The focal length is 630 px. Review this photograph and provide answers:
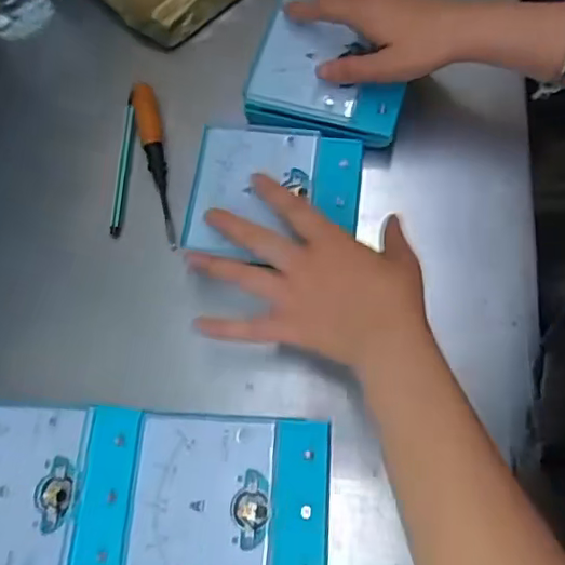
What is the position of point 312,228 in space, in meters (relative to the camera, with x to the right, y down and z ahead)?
(0.019, -0.035, 0.390)

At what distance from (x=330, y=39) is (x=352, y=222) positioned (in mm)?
148

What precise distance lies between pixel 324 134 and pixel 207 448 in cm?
22.6

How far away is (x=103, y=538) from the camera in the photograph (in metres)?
0.394

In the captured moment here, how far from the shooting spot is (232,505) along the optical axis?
384 mm

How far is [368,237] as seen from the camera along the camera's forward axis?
0.457 m

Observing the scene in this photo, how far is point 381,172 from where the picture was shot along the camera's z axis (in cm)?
46.5

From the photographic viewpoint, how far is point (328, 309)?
0.365 m

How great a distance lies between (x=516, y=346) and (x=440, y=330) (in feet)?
0.166

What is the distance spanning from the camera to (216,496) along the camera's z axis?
0.385m

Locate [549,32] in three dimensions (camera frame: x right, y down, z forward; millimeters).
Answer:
(169, -158, 372)

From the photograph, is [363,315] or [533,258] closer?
[363,315]

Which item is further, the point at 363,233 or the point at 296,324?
the point at 363,233

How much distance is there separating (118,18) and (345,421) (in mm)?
376

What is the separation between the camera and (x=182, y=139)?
47.8 cm

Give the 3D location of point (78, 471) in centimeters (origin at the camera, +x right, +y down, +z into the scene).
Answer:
(-12.0, 10.9, 39.9)

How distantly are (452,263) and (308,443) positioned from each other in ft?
0.523

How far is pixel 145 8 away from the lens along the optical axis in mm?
498

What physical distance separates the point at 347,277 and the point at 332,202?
0.263 ft

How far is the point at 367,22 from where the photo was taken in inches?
16.05
